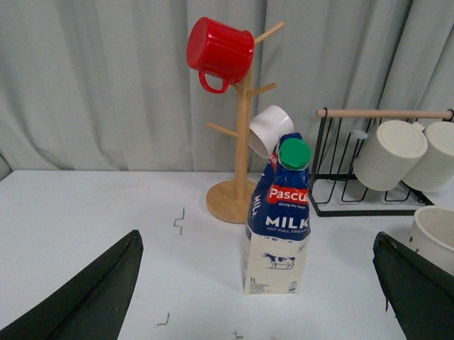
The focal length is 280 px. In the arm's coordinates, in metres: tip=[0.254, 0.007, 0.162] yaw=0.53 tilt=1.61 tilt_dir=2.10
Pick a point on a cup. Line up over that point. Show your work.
Cup: at (220, 51)
Spot straight below the gripper: below the image
Gap right in the image ≈ -0.019 m
Gap up in the image ≈ 0.310 m
Image right, in the arm's axes = (cos(yaw), sin(yaw)) = (cos(0.53), sin(0.53)) = (0.863, 0.506)
Image up, in the arm's axes = (-sin(yaw), cos(yaw)) = (-0.506, 0.863)
Move = gap right × image right + gap up × image up = -0.019 × (0.863, 0.506) + 0.310 × (-0.506, 0.863) = (-0.173, 0.258) m
Target = tip + move = (0.254, 0.007) + (-0.173, 0.258) = (0.081, 0.265) m
Distance to move = √((-0.173)² + 0.258²) = 0.311 m
Lined up to begin with (within 0.02 m)? 0.311 ≥ 0.02, so no
